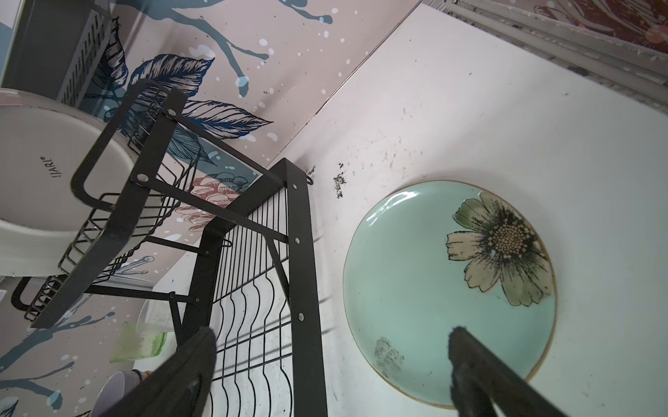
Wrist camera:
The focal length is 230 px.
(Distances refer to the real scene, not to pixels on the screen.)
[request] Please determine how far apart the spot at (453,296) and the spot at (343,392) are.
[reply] About 16.1 centimeters.
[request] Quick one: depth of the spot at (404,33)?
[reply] About 43.5 centimeters.
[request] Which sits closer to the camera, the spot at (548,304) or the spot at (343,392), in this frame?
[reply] The spot at (548,304).
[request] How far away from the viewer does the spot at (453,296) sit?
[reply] About 22.2 centimeters.
